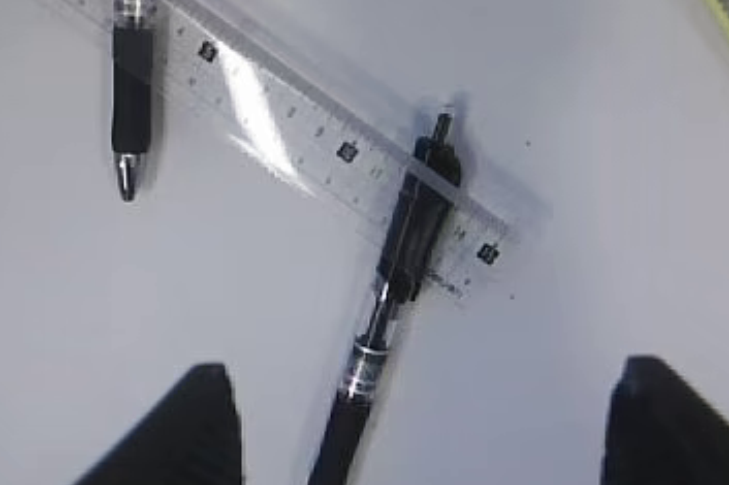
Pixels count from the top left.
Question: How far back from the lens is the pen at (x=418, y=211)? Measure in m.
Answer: roughly 0.290 meters

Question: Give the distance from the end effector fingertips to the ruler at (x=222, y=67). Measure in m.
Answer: roughly 0.191 meters

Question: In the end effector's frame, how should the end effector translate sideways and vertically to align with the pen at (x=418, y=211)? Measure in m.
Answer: 0.004 meters to the right, 0.055 meters down

